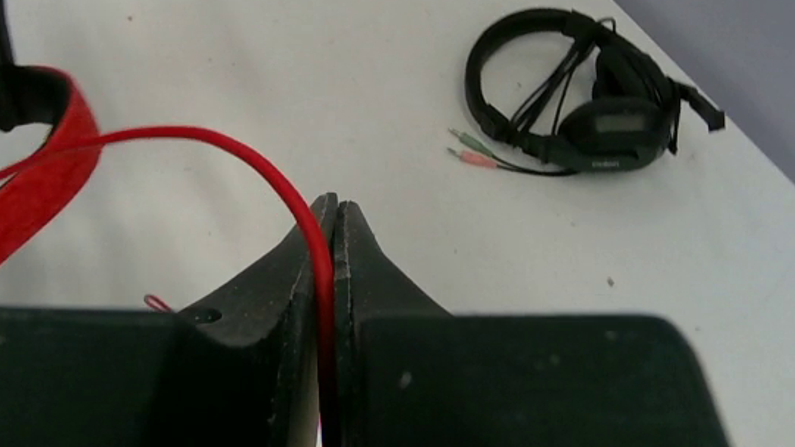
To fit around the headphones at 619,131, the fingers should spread 19.7 centimeters.
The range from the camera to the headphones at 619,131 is 47.0 centimeters.
